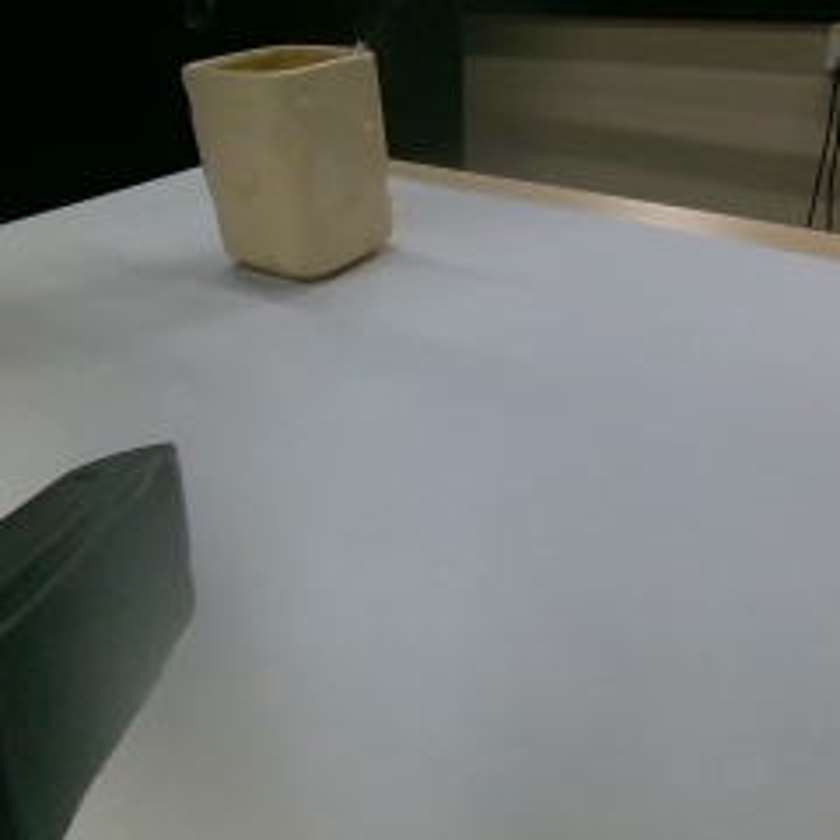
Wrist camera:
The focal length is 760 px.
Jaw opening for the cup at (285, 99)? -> 96 millimeters
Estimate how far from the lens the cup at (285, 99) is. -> 364 millimeters
